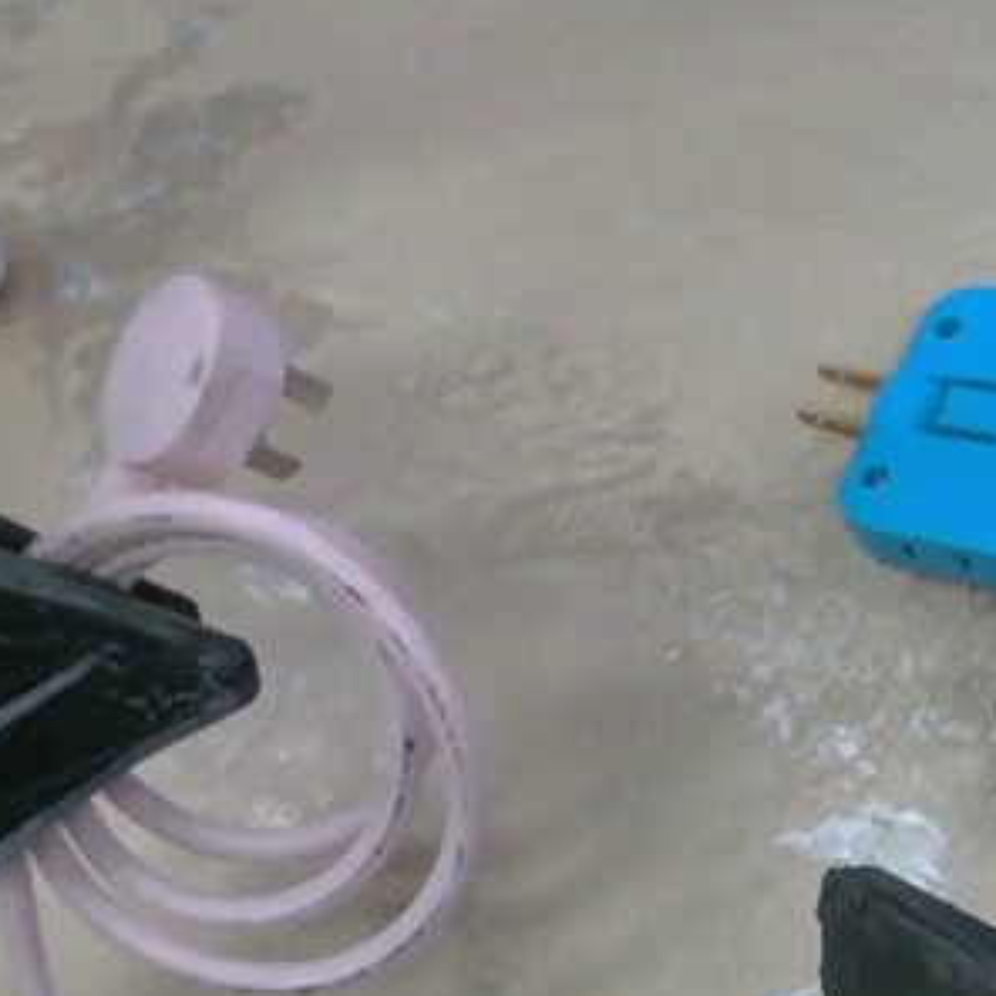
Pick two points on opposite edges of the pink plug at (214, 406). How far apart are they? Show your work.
Real span ≈ 3.5 cm
Edges: (211, 490), (219, 288)
Span in pixels = √((219 - 211)² + (490 - 288)²) = 202 px
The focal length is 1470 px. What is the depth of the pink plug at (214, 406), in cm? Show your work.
Distance = focal length × real span / span in pixels = 1470 × 3.5 / 202 = 25.5 cm
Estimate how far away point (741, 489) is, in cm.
34.1
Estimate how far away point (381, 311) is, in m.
0.399
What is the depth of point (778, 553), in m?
0.332
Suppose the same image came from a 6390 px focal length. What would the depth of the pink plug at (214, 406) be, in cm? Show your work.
Distance = focal length × real span / span in pixels = 6390 × 3.5 / 202 = 110.7 cm
